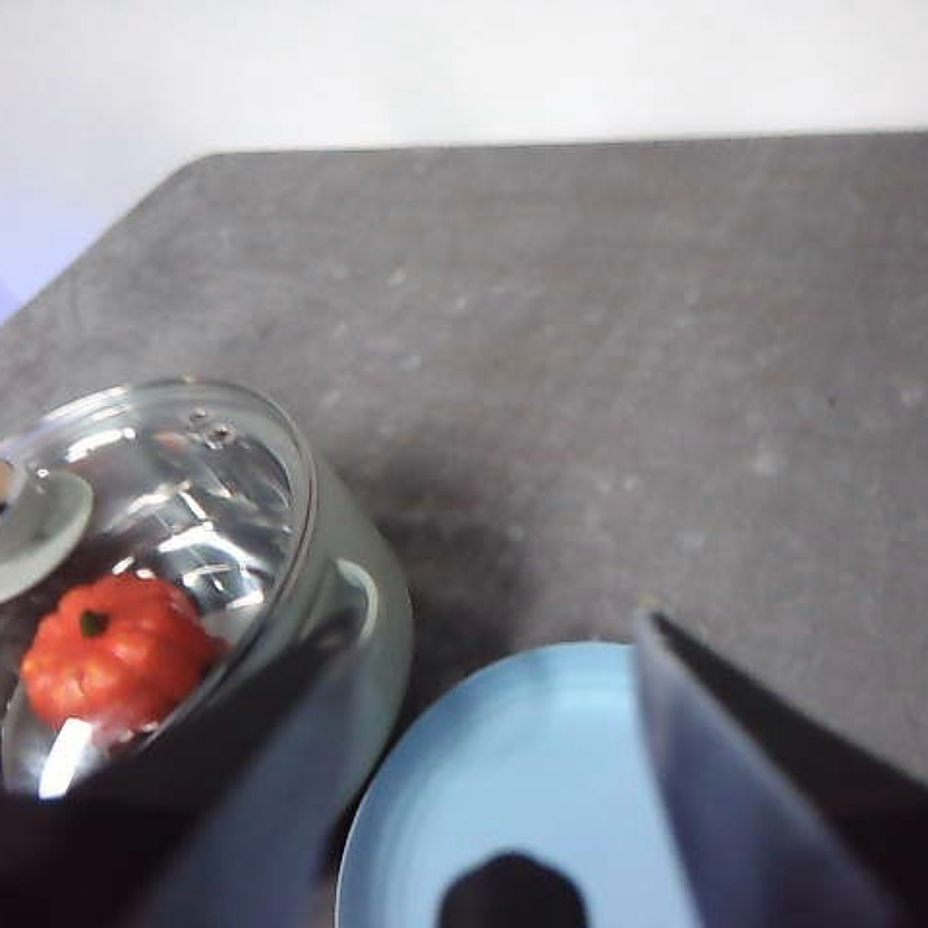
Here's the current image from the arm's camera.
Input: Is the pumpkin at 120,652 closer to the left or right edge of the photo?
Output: left
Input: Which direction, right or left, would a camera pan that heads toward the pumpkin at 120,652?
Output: left
